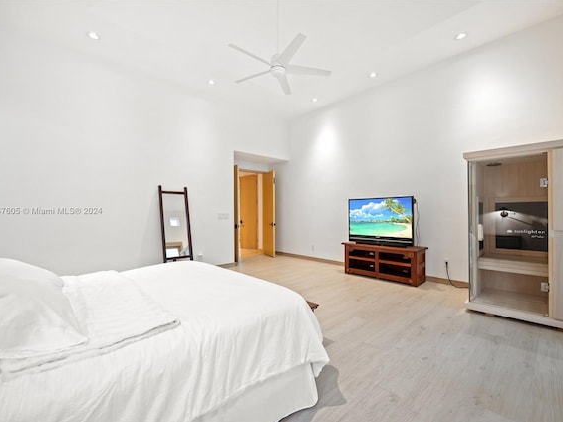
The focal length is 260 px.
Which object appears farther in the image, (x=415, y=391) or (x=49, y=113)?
(x=49, y=113)

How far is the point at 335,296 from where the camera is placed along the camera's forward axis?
3473 millimetres

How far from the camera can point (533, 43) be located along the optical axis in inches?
124

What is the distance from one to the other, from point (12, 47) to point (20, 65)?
0.66ft

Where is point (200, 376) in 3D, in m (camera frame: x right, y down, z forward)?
(-0.35, 0.72, 1.15)

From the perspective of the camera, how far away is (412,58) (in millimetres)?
3849

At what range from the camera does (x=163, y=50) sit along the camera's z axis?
3.73m

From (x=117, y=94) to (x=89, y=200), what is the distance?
5.45ft

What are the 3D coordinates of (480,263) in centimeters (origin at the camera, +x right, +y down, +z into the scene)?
(234, 61, 296)

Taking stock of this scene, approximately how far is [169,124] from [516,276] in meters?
5.50

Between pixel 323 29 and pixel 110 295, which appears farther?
pixel 323 29

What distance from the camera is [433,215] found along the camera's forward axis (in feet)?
13.3

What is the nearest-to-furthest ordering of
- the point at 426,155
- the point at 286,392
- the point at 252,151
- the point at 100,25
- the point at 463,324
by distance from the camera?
the point at 286,392
the point at 463,324
the point at 100,25
the point at 426,155
the point at 252,151

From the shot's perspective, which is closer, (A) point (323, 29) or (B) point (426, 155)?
(A) point (323, 29)

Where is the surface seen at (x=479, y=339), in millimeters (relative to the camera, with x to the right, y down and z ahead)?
(1774, 1151, 2249)

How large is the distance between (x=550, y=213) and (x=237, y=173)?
4.97 metres

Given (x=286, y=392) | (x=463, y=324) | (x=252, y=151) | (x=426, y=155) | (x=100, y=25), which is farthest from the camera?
(x=252, y=151)

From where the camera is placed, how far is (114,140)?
406 centimetres

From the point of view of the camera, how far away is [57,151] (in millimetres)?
3643

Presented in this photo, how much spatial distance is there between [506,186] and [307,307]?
2887mm

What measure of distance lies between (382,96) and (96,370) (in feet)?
17.1

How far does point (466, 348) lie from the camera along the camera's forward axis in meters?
2.11

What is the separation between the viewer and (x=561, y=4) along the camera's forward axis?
2817 millimetres
